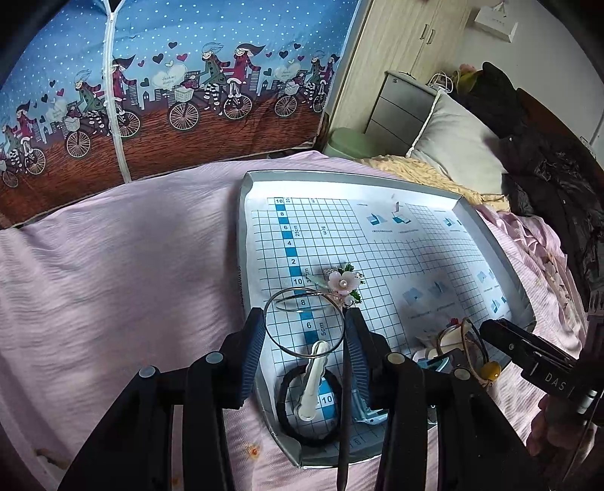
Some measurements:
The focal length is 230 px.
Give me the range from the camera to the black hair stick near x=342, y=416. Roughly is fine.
12 centimetres
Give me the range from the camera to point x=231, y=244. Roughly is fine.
19 centimetres
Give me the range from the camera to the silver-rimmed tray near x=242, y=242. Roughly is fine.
17 centimetres
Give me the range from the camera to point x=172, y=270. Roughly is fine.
16 centimetres
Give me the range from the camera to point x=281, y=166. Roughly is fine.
29 centimetres
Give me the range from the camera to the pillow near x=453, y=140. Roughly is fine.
51 centimetres
